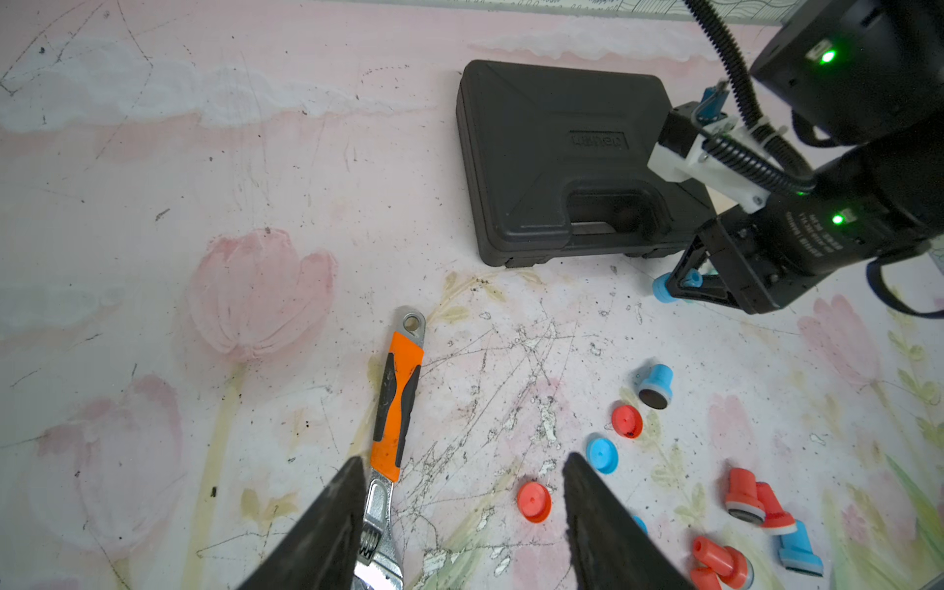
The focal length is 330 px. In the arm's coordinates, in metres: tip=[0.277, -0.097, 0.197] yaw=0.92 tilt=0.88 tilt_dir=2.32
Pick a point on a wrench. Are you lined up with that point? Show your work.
Wrench: at (397, 403)
Spot straight below the gripper: (420, 449)
Gap right in the image ≈ -0.021 m
Gap up in the image ≈ 0.031 m
Image right, in the arm's axes = (cos(yaw), sin(yaw)) = (cos(0.92), sin(0.92)) = (0.606, 0.796)
Image up, in the arm's axes = (-sin(yaw), cos(yaw)) = (-0.796, 0.606)
Move = gap right · image right + gap up · image up = -0.021 · (0.606, 0.796) + 0.031 · (-0.796, 0.606) = (-0.037, 0.002) m
Goal = tip + move = (0.277, -0.097) + (-0.037, 0.002) = (0.240, -0.095) m
Distance to move = √((-0.037)² + 0.002²) = 0.037 m
Lined up (within 0.02 m)? 0.037 ≥ 0.02, so no
